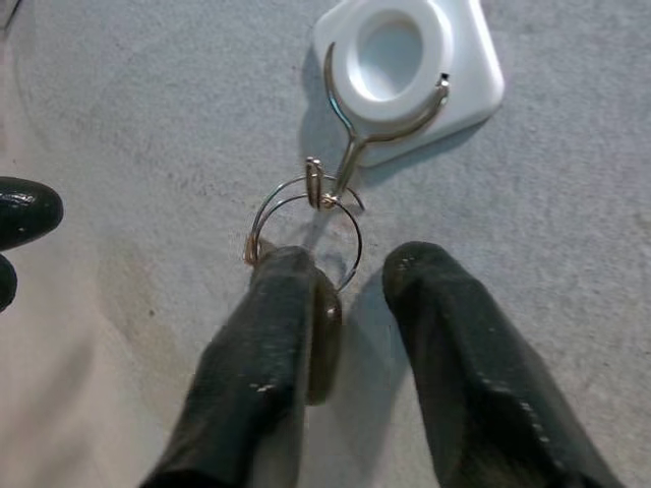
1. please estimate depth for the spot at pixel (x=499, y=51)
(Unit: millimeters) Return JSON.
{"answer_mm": 87}
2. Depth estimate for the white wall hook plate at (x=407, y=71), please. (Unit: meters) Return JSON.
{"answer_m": 0.094}
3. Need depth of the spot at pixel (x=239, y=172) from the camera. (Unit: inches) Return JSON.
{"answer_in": 5.4}
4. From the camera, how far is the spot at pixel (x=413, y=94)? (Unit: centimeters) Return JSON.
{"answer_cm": 9.1}
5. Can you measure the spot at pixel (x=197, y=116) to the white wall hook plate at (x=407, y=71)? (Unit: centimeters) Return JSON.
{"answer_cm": 8.2}
